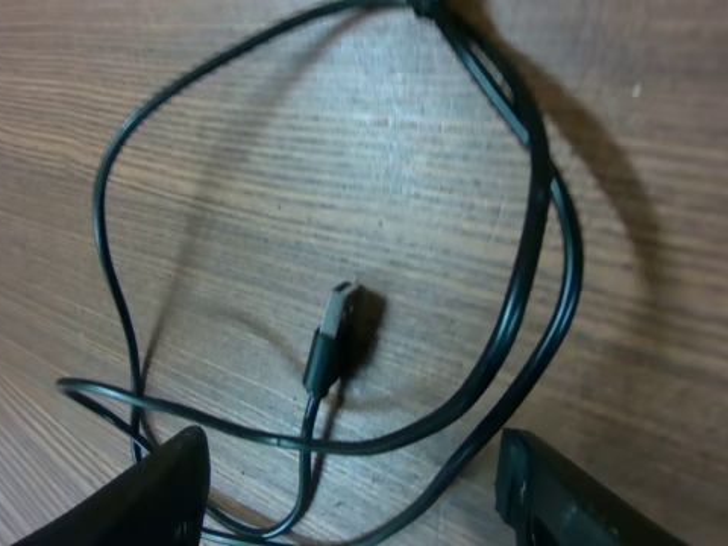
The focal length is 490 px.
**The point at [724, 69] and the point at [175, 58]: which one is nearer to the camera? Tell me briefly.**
The point at [724, 69] is closer to the camera.

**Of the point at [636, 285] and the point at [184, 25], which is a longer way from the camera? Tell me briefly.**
The farther one is the point at [184, 25].

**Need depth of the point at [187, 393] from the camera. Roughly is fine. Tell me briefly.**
I'd say 0.18 metres.

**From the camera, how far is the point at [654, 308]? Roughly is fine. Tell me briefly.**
It's about 0.10 metres away.

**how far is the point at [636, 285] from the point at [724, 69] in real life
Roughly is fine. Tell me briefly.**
Close to 0.04 metres.

